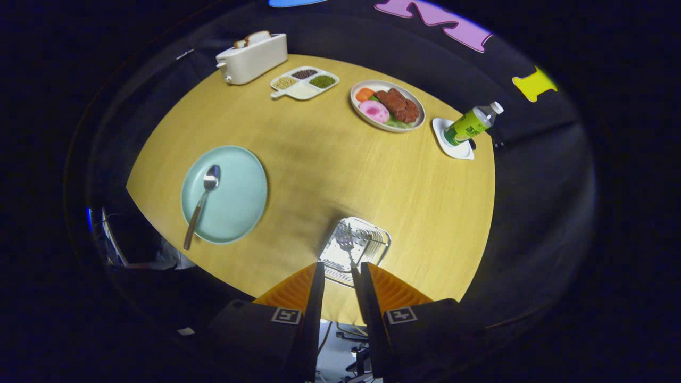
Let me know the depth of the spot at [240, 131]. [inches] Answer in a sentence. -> The distance between the lens and the spot at [240, 131] is 13.0 in.
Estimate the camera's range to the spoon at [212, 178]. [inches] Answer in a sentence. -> Relative to the camera, the spoon at [212, 178] sits at a depth of 11.4 in.
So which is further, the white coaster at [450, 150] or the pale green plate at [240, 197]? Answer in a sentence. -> Between the white coaster at [450, 150] and the pale green plate at [240, 197], the more distant from the lens is the white coaster.
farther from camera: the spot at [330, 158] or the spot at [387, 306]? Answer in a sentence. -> Between the spot at [387, 306] and the spot at [330, 158], the one that lies farther from the camera is the spot at [330, 158].
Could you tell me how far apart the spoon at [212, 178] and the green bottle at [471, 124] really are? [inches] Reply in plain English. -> Straight-line distance, the spoon at [212, 178] to the green bottle at [471, 124]: 23.0 in.
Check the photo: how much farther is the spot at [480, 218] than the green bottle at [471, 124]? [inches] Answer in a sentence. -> The spot at [480, 218] is more remote from the camera than the green bottle at [471, 124] by 3.4 in.
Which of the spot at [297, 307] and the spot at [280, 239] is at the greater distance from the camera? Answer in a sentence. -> Of the spot at [297, 307] and the spot at [280, 239], the one with the larger depth is the spot at [280, 239].
